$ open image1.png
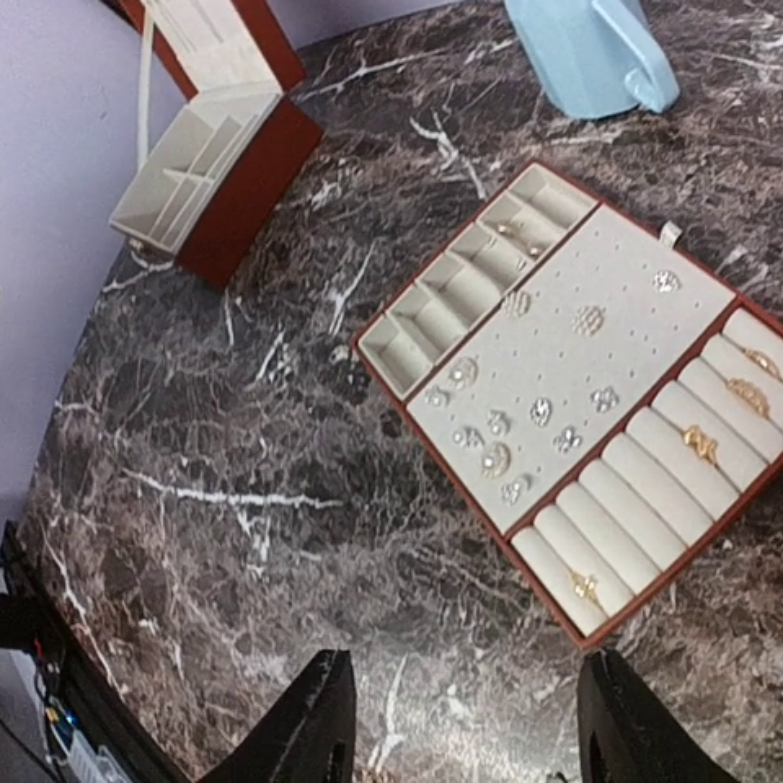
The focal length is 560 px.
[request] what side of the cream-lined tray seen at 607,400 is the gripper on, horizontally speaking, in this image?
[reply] left
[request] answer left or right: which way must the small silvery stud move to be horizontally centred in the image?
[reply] left
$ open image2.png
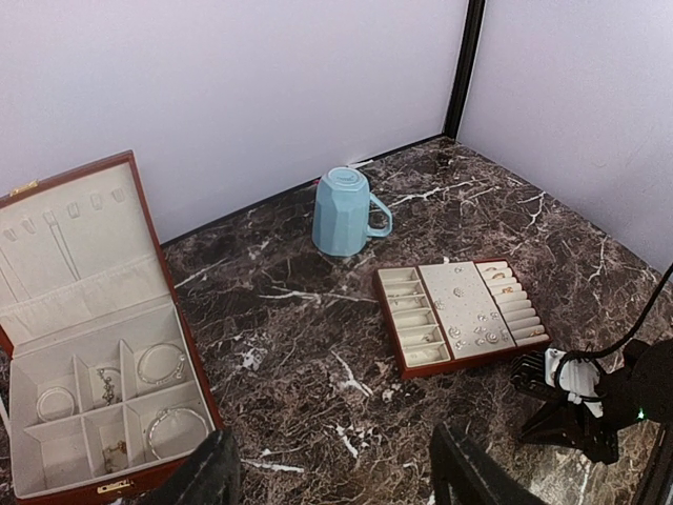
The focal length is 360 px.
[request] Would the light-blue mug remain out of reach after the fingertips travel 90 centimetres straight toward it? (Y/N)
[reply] N
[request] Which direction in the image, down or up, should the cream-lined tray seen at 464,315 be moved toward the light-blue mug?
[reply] up
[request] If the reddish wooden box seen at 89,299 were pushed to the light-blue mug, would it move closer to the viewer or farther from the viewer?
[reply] farther
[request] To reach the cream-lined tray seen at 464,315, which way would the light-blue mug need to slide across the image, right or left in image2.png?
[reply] right
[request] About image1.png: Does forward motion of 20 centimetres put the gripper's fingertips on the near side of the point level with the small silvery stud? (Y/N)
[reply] N
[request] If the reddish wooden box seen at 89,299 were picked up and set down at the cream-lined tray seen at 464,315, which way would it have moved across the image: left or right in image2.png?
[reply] right
